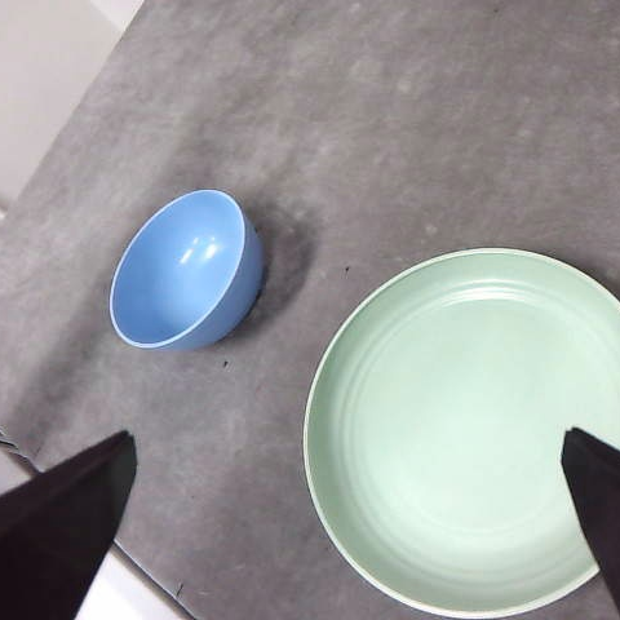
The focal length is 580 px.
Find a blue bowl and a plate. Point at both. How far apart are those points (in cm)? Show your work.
Blue bowl: pixel (187, 274), depth ≈ 50.3 cm
Plate: pixel (451, 386), depth ≈ 34.7 cm
Difference in the image plane ≈ 21.4 cm
Depth difference = 50.3 - 34.7 = 15.6 cm
Distance = √(difference in the image plane² + depth difference²) = √(21.4² + 15.6²) = 26.5 cm
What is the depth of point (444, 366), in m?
0.353
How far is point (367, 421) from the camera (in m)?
0.361
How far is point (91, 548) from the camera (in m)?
0.105
